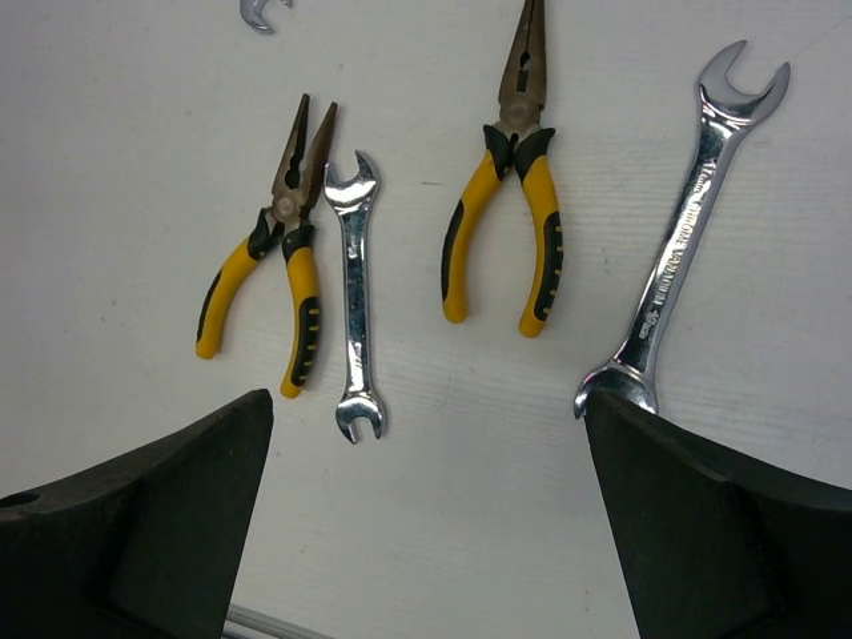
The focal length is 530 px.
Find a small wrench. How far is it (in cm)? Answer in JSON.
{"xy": [353, 313], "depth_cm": 28.6}
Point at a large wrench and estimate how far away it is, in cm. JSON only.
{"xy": [686, 226], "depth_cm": 23.2}
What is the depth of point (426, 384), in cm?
27.9
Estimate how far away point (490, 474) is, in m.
0.273
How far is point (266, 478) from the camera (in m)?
0.317
